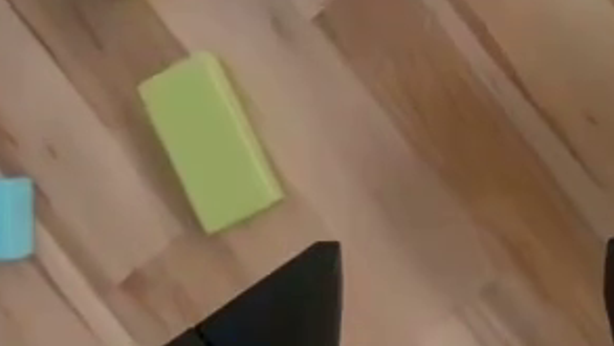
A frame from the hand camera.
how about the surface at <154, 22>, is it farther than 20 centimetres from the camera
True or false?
true
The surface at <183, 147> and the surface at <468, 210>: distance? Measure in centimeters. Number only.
10.7
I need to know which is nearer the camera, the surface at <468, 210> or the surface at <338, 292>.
surface at <338, 292>
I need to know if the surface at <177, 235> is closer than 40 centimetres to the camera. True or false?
true
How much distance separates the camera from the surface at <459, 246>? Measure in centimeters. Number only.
25.2
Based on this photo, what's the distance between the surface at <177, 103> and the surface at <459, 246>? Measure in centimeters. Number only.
11.6
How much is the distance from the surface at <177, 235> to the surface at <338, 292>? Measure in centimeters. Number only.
18.2
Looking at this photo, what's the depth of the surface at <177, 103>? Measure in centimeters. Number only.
25.7
